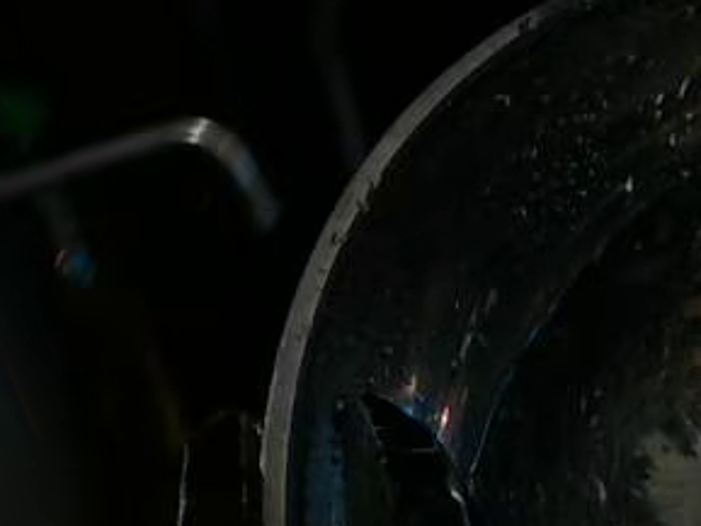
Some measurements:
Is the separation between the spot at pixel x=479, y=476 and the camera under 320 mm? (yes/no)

Yes

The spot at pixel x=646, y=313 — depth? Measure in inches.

6.1 in

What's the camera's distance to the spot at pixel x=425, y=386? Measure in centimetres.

13.5 cm

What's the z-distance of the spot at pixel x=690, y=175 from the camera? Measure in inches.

6.1 in

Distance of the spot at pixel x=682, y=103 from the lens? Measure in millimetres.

153 mm

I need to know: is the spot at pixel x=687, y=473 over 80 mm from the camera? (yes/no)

Yes

